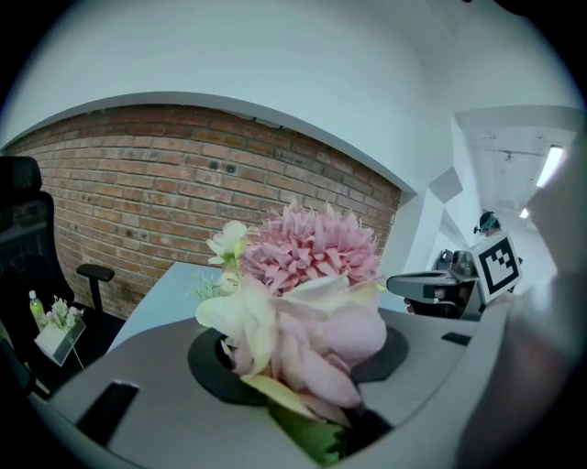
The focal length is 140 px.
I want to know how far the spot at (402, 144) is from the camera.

581 mm.

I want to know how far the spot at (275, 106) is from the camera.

375 mm.

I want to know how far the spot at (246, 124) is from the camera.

470 mm.

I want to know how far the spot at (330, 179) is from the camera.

651 mm.

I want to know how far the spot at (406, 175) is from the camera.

642 mm.

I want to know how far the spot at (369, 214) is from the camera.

786 mm.

